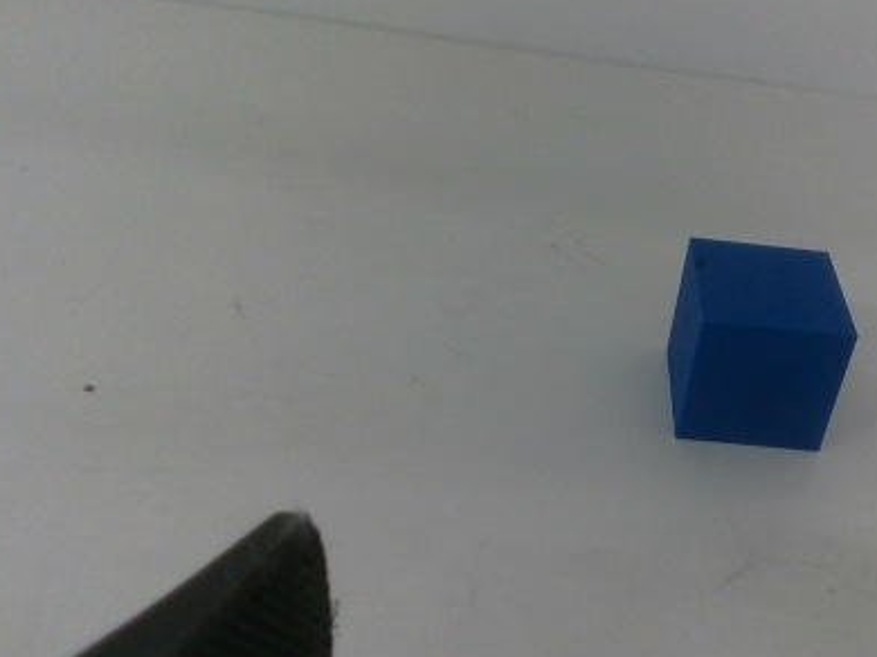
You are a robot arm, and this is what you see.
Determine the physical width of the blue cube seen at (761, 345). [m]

Maybe 0.062 metres.

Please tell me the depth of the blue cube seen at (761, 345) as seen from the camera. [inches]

Its depth is about 13.0 inches.

